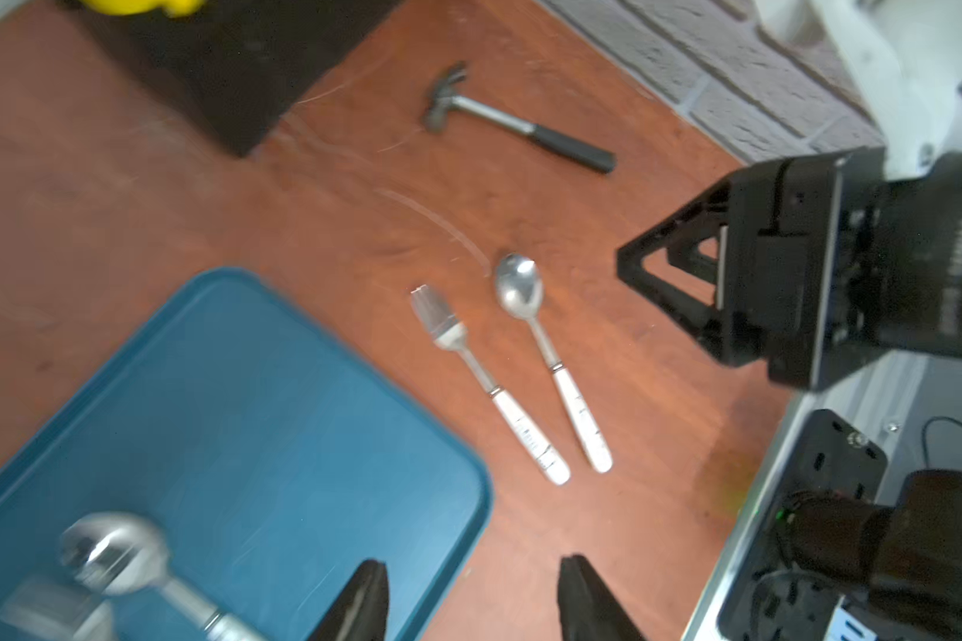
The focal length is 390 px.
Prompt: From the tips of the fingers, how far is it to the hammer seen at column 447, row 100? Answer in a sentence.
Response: The distance from the fingertips to the hammer seen at column 447, row 100 is 35.1 cm.

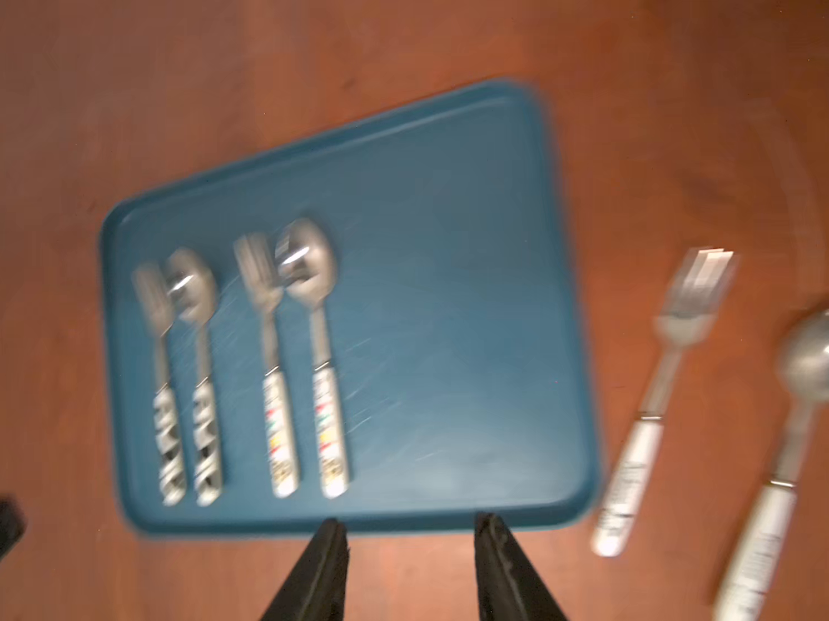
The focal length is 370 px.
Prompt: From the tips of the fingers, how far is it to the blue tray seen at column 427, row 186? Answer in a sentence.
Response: The distance from the fingertips to the blue tray seen at column 427, row 186 is 22.7 cm.

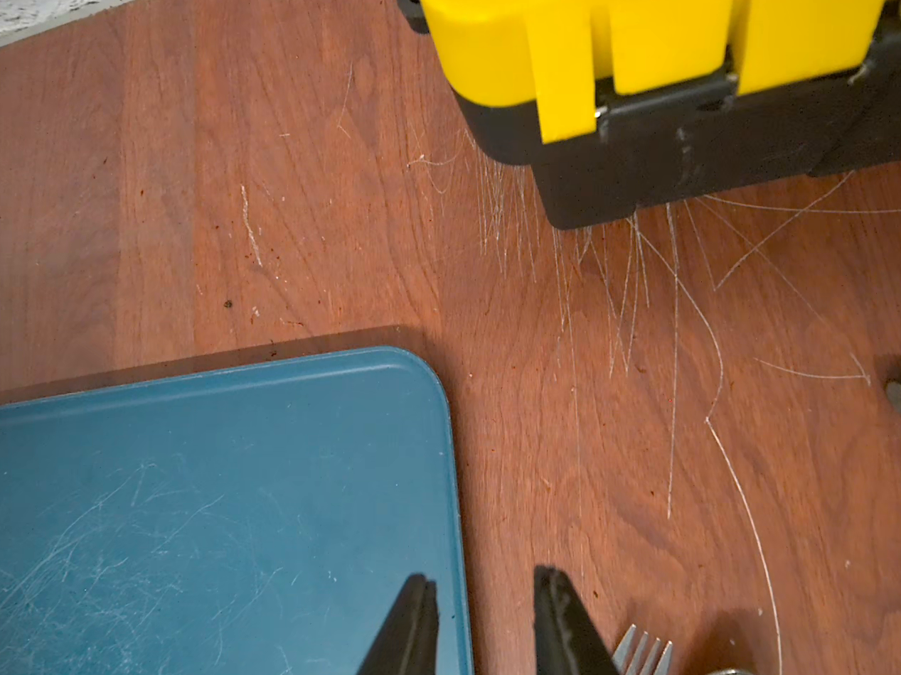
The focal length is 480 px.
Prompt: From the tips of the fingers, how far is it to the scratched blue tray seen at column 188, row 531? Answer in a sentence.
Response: The distance from the fingertips to the scratched blue tray seen at column 188, row 531 is 23.6 cm.

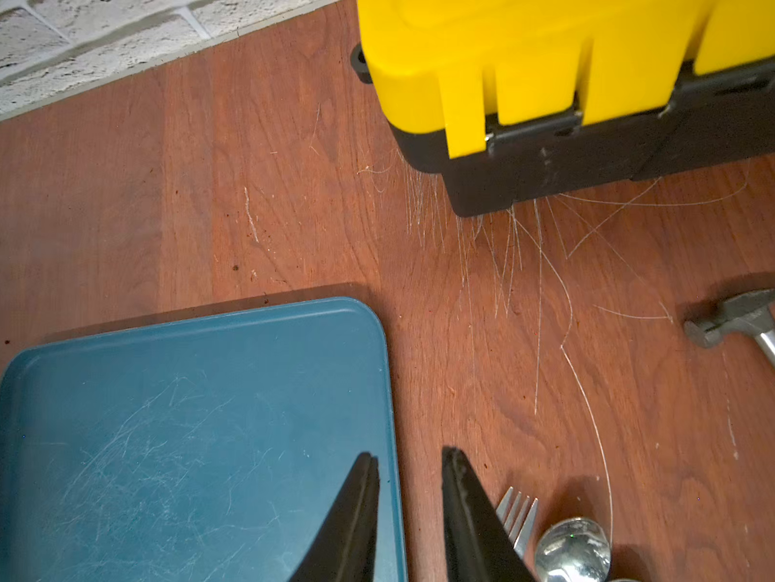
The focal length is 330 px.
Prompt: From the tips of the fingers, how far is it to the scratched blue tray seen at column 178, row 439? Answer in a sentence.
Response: The distance from the fingertips to the scratched blue tray seen at column 178, row 439 is 25.8 cm.

